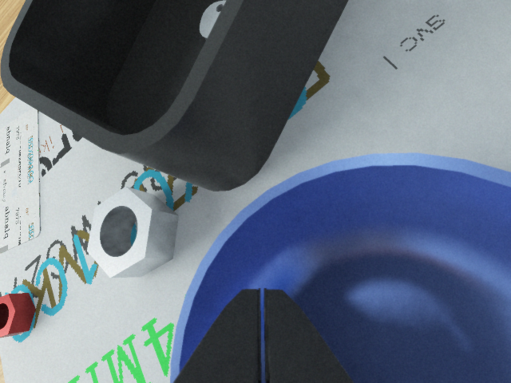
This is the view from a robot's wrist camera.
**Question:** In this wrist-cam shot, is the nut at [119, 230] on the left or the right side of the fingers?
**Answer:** left

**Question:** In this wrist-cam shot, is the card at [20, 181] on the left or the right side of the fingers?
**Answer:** left

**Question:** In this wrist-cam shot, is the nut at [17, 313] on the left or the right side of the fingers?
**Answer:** left

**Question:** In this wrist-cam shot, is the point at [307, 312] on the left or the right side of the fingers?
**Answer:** right

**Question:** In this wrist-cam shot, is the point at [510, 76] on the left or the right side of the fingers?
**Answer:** right

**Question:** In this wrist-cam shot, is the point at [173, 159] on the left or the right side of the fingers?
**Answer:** left

